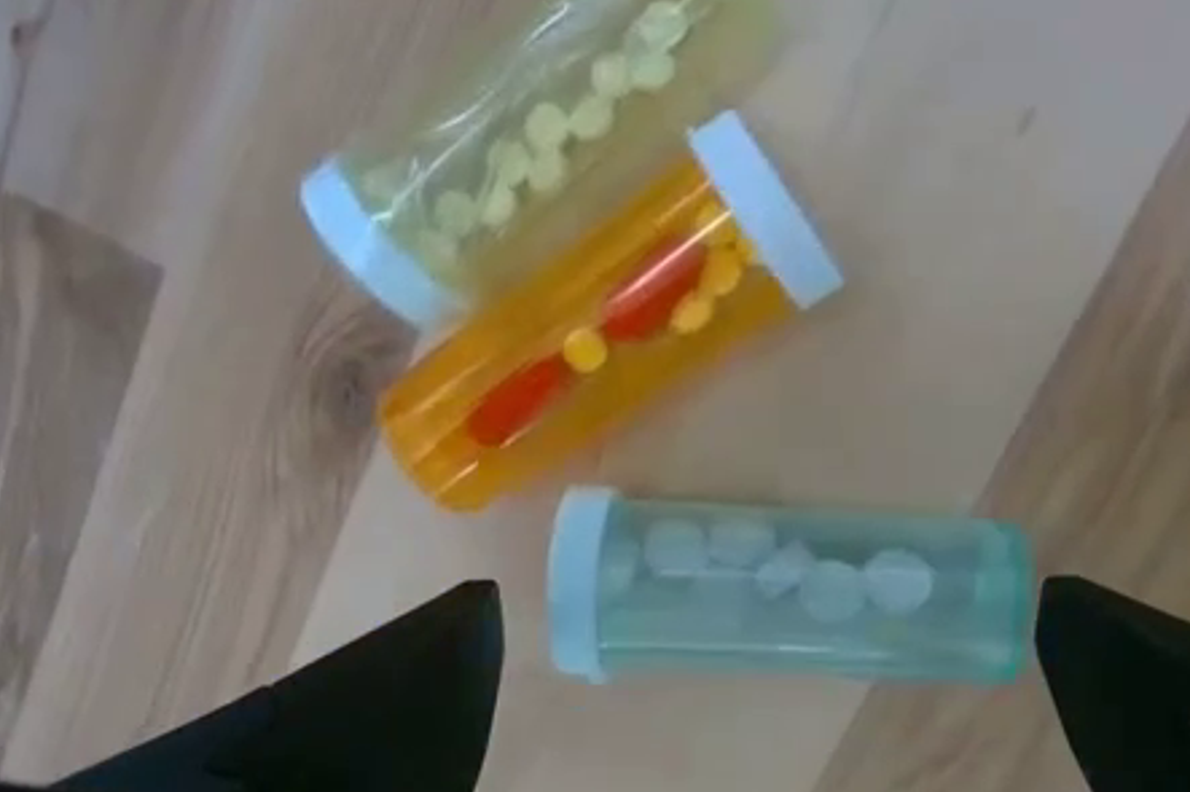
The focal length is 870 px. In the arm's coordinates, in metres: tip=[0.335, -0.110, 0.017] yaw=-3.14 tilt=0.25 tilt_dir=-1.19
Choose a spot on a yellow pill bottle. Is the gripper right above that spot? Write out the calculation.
Yellow pill bottle: at (463, 191)
Where the gripper would land: (781, 598)
Error right in the picture ≈ -0.040 m
Error up in the picture ≈ 0.054 m
Picture right, in the arm's axes = (cos(yaw), sin(yaw)) = (cos(-3.14), sin(-3.14)) = (-1.000, -0.002)
Picture up, in the arm's axes = (-sin(yaw), cos(yaw)) = (0.002, -1.000)
Move = error right × picture right + error up × picture up = -0.040 × (-1.000, -0.002) + 0.054 × (0.002, -1.000) = (0.040, -0.054) m
Target = tip + move = (0.335, -0.110) + (0.040, -0.054) = (0.375, -0.164) m
Length of the move = √(0.040² + (-0.054)²) = 0.067 m
Lined up (within 0.02 m)? 0.067 ≥ 0.02, so no
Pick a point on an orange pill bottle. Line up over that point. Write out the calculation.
Orange pill bottle: at (702, 267)
Where the gripper would land: (781, 598)
Error right in the picture ≈ -0.011 m
Error up in the picture ≈ 0.045 m
Picture right, in the arm's axes = (cos(yaw), sin(yaw)) = (cos(-3.14), sin(-3.14)) = (-1.000, -0.002)
Picture up, in the arm's axes = (-sin(yaw), cos(yaw)) = (0.002, -1.000)
Move = error right × picture right + error up × picture up = -0.011 × (-1.000, -0.002) + 0.045 × (0.002, -1.000) = (0.011, -0.045) m
Target = tip + move = (0.335, -0.110) + (0.011, -0.045) = (0.346, -0.155) m
Length of the move = √(0.011² + (-0.045)²) = 0.046 m
Lined up already (within 0.02 m)? 0.046 ≥ 0.02, so no
